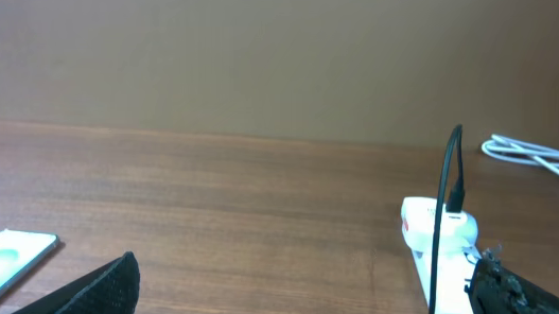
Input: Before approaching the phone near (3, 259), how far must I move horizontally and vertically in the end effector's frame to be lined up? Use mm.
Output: left: 294 millimeters, then down: 164 millimeters
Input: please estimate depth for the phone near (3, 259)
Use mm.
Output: 331 millimeters
